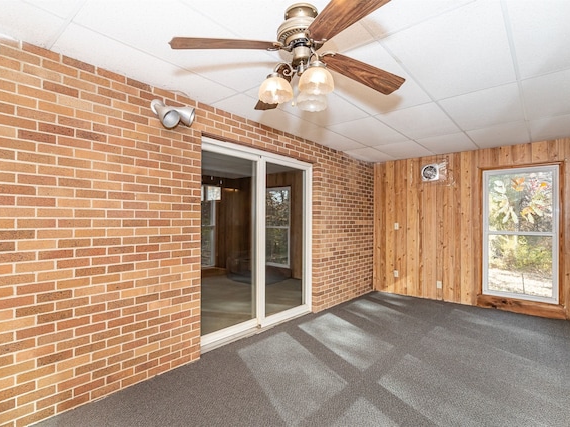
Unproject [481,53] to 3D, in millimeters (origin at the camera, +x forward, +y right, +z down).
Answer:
(1908, 1271, -1036)

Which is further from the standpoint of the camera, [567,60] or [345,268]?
[345,268]

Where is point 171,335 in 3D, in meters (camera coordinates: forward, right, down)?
(2.57, -0.96, 1.04)

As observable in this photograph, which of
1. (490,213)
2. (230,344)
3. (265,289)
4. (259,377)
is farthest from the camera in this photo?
(490,213)

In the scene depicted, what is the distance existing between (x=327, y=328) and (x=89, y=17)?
345cm

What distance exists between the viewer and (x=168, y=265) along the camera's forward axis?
100 inches

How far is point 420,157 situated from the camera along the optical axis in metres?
4.95

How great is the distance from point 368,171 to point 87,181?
4.33 m

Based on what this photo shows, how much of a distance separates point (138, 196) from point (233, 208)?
3.88 ft

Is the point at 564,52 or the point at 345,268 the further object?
the point at 345,268

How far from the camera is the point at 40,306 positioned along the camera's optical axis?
1.93 m

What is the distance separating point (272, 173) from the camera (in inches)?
150

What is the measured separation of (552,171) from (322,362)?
4038mm

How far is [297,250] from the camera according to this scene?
4259mm

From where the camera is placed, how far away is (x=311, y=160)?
4126 mm

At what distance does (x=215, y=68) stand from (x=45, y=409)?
8.29 ft

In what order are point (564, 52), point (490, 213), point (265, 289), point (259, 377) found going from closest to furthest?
point (564, 52) → point (259, 377) → point (265, 289) → point (490, 213)

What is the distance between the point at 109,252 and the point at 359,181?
12.9ft

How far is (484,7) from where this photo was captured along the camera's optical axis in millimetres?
1511

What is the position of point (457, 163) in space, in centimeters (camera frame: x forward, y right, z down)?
(462, 270, -78)

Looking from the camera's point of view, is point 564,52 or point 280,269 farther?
point 280,269

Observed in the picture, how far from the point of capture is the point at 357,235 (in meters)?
5.03

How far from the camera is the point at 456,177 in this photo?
463 cm
